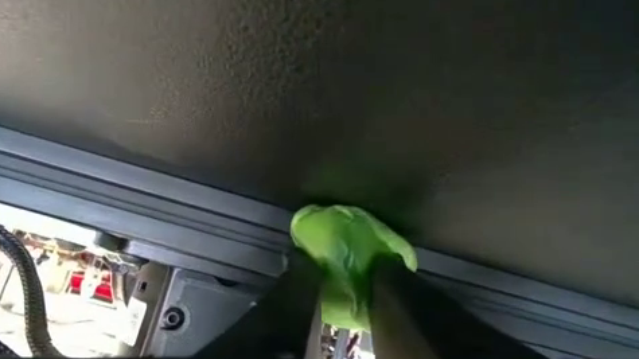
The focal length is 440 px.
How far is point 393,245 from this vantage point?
0.344 feet

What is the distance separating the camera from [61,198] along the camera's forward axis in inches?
4.51

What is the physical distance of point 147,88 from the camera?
71mm

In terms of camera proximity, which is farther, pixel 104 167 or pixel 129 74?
pixel 104 167

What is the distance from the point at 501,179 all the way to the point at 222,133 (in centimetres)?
5.0

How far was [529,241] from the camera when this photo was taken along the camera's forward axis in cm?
10.1

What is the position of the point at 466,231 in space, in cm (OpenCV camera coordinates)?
(3.5, 1.3, 10.5)

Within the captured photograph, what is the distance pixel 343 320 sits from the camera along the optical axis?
10.0 cm

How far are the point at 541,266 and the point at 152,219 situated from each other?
10.6cm

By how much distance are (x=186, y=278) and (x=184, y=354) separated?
0.018 meters

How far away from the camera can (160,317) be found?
103mm

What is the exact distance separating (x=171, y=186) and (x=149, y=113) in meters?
0.041

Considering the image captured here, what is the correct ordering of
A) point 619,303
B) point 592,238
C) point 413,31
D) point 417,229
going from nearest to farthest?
point 413,31
point 592,238
point 417,229
point 619,303

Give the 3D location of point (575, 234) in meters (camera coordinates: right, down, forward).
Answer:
(0.052, 0.011, 0.090)

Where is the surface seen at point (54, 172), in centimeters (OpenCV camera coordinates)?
(-7.1, -0.2, 11.4)

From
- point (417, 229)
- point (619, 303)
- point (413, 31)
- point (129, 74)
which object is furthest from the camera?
point (619, 303)

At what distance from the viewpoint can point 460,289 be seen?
0.134 metres

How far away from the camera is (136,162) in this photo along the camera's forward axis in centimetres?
11.3

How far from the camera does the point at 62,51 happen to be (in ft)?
0.217

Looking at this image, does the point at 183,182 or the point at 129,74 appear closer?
the point at 129,74

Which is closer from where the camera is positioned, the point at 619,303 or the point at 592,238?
the point at 592,238

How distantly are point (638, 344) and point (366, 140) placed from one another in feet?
0.459

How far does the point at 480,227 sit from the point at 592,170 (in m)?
0.038
